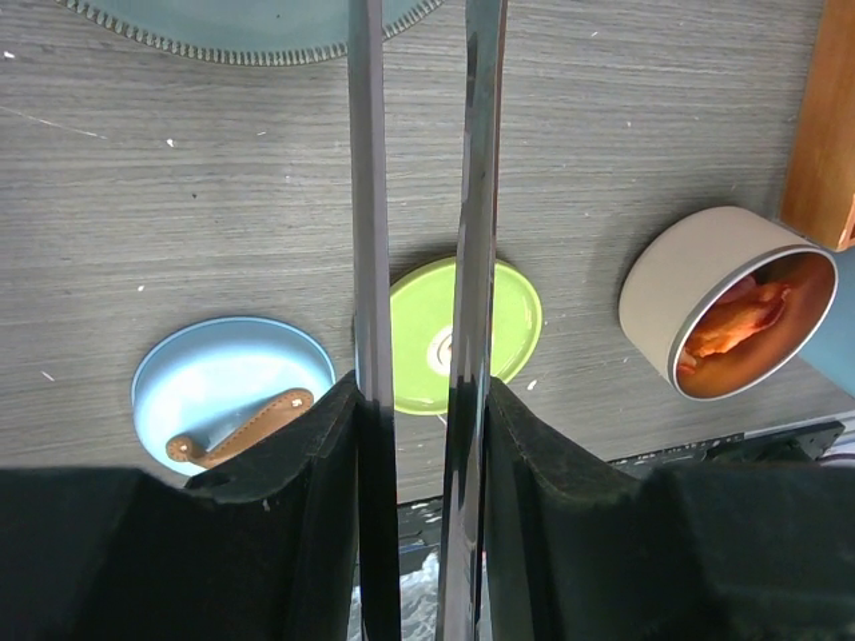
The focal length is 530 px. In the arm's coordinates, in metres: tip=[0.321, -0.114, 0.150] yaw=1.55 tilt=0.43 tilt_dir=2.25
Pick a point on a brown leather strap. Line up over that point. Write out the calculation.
Brown leather strap: at (291, 403)
Spot straight below the gripper: (420, 382)
Offset right in the image ≈ -0.035 m
Offset up in the image ≈ -0.102 m
Image right, in the arm's axes = (cos(yaw), sin(yaw)) = (cos(1.55), sin(1.55)) = (0.021, 1.000)
Image up, in the arm's axes = (-sin(yaw), cos(yaw)) = (-1.000, 0.021)
Move = offset right * image right + offset up * image up = -0.035 * (0.021, 1.000) + (-0.102) * (-1.000, 0.021) = (0.101, -0.037) m
New position = tip + move = (0.321, -0.114) + (0.101, -0.037) = (0.422, -0.151) m
Distance to move = sqrt(0.101^2 + (-0.037)^2) = 0.108 m
Already lined up (within 0.02 m)? 0.108 >= 0.02, so no
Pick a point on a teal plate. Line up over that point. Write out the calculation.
Teal plate: at (250, 32)
Spot straight below the gripper: (420, 382)
Offset right in the image ≈ -0.027 m
Offset up in the image ≈ 0.077 m
Image right, in the arm's axes = (cos(yaw), sin(yaw)) = (cos(1.55), sin(1.55)) = (0.021, 1.000)
Image up, in the arm's axes = (-sin(yaw), cos(yaw)) = (-1.000, 0.021)
Move = offset right * image right + offset up * image up = -0.027 * (0.021, 1.000) + 0.077 * (-1.000, 0.021) = (-0.078, -0.025) m
New position = tip + move = (0.321, -0.114) + (-0.078, -0.025) = (0.243, -0.139) m
Distance to move = sqrt((-0.078)^2 + (-0.025)^2) = 0.082 m
Already lined up (within 0.02 m)? 0.082 >= 0.02, so no
